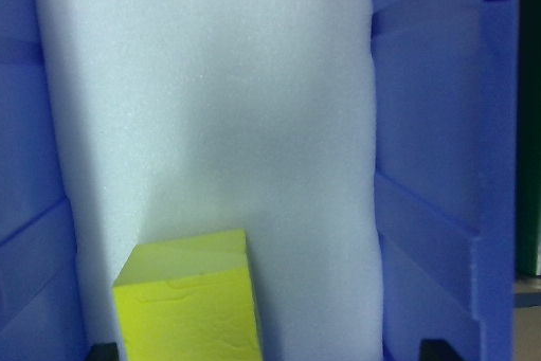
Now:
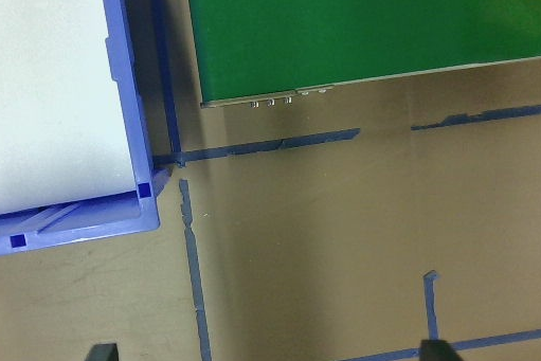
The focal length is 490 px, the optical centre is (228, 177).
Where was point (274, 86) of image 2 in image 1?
out of view
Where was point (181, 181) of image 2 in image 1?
hidden
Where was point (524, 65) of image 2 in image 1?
out of view
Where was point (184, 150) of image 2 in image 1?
hidden
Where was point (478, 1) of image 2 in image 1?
out of view
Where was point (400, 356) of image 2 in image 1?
out of view
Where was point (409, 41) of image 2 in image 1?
out of view
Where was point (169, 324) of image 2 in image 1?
out of view
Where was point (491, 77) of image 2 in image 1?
out of view
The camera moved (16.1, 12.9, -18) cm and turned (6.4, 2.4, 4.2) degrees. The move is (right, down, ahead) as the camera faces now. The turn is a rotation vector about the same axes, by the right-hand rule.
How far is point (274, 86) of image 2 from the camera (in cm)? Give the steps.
Same point in image 1: out of view, so can't triangulate
Estimated depth ~ 41.4 cm
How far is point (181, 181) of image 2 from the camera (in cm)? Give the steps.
Same point in image 1: hidden, so can't triangulate
Estimated depth ~ 49.2 cm
